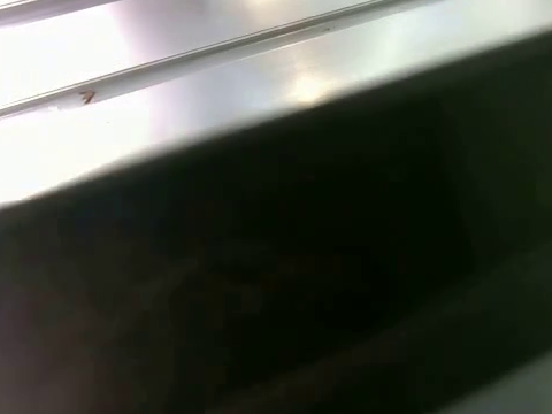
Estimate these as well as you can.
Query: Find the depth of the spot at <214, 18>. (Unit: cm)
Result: 19.7
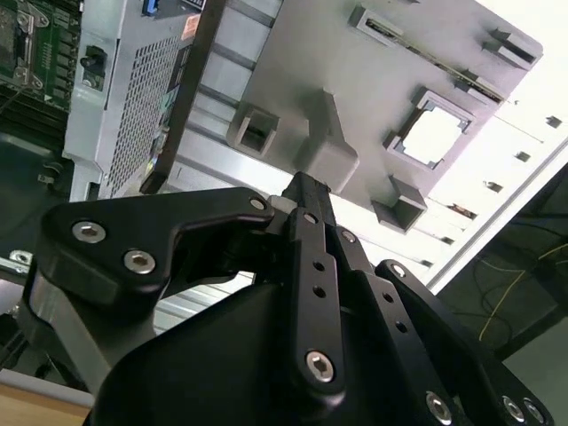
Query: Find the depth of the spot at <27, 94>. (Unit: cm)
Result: 32.2
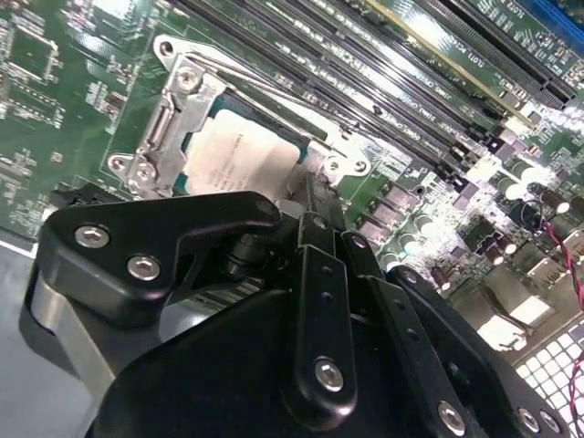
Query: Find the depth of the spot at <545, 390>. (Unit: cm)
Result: 16.5
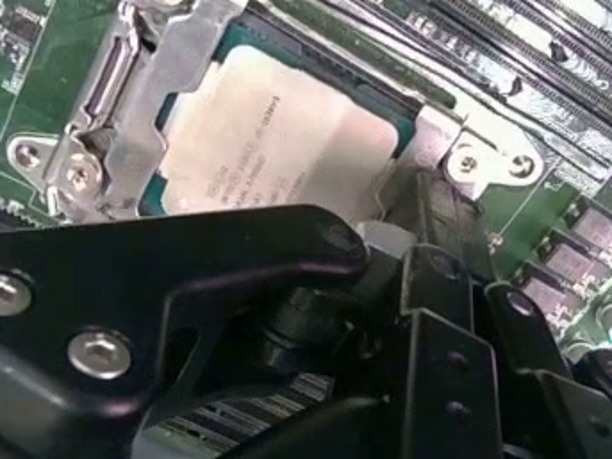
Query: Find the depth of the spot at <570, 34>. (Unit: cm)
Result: 14.1
